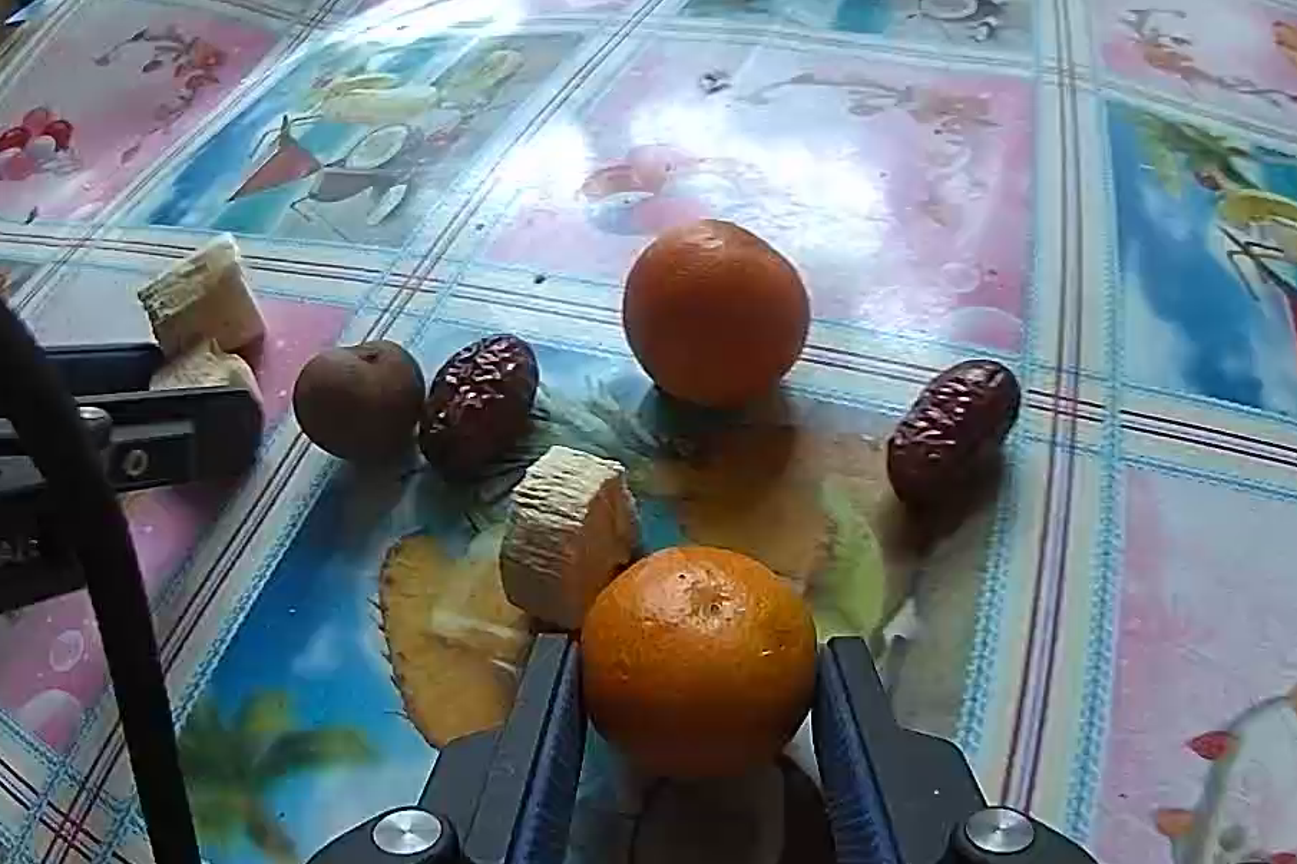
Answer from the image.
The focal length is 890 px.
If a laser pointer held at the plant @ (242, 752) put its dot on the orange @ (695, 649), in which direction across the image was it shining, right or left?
right

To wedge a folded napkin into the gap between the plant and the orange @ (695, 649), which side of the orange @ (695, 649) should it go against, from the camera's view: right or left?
left

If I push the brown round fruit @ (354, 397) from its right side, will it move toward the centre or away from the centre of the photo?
away from the centre

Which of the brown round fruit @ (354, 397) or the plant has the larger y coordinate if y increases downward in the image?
the plant

